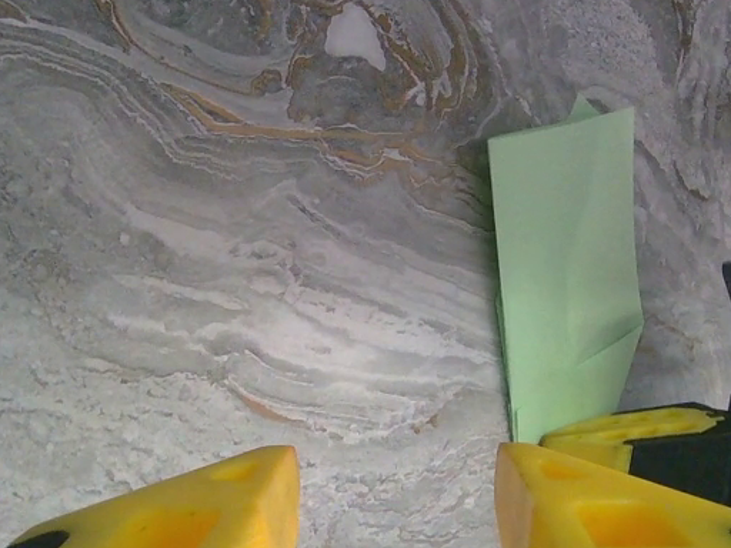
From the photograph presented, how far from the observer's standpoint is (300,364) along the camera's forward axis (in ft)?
0.54

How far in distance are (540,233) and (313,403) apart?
10.5 cm

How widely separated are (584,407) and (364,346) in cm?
12.0

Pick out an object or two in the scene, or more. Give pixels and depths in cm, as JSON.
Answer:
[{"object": "paper", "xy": [566, 280], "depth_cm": 22.1}]

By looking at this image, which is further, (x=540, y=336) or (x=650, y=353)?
(x=650, y=353)

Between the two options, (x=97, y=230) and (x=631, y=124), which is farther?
(x=631, y=124)

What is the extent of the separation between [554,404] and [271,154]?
0.502ft

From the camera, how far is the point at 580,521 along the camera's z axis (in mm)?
66

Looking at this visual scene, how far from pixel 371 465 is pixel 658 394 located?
17.3cm

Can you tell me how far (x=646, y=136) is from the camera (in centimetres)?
25.6

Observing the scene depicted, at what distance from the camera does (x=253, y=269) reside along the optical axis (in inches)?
6.12

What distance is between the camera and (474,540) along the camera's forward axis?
0.685ft

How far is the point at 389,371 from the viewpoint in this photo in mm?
183

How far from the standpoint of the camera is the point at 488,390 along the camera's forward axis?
0.683ft

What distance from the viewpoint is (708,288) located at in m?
0.30

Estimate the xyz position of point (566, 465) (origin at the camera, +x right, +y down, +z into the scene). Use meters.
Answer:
(0.029, 0.028, 0.080)

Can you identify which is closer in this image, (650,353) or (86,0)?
(86,0)

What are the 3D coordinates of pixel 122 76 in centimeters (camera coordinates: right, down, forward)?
(-5.8, -4.7, 13.5)
